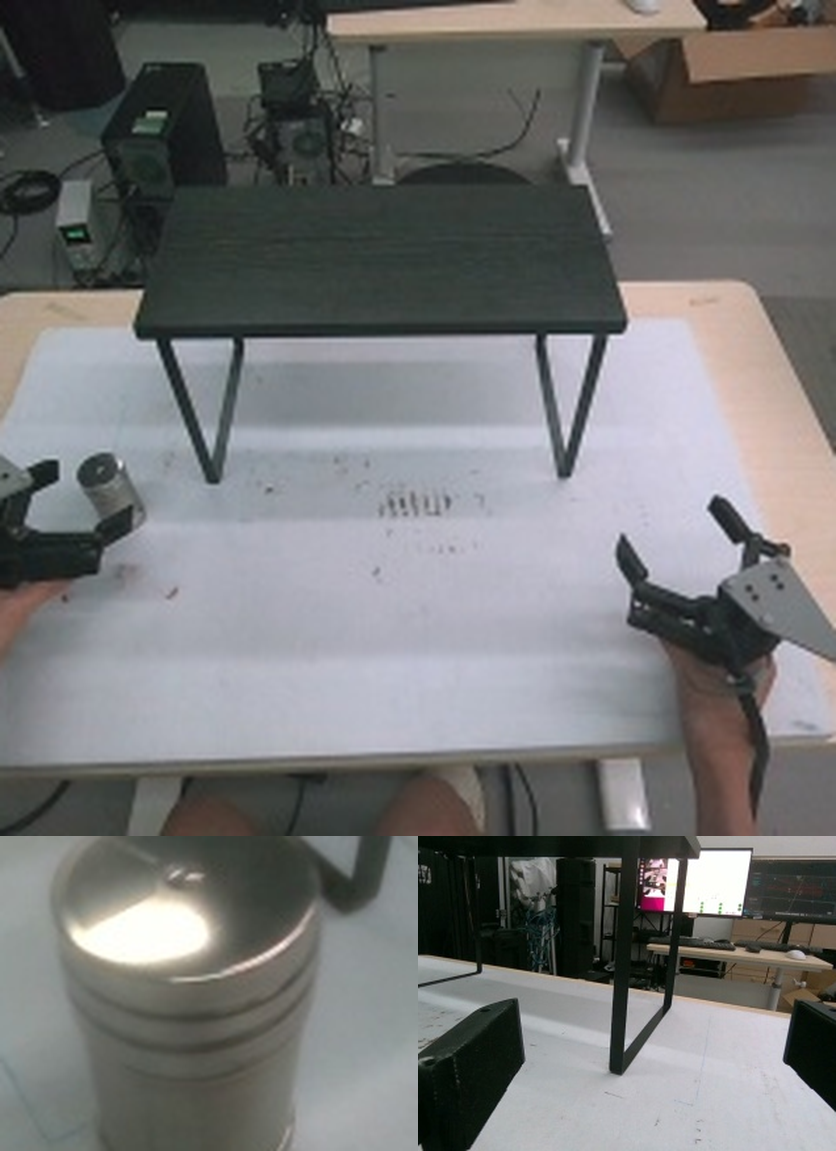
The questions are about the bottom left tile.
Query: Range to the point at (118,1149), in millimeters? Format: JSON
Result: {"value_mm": 140}
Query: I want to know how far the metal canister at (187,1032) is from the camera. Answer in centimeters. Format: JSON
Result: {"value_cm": 9.8}
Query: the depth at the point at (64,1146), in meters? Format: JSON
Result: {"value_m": 0.161}
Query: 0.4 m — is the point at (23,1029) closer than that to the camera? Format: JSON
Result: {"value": true}
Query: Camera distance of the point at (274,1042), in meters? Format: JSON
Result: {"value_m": 0.107}
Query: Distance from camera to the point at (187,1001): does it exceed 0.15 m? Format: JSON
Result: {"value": false}
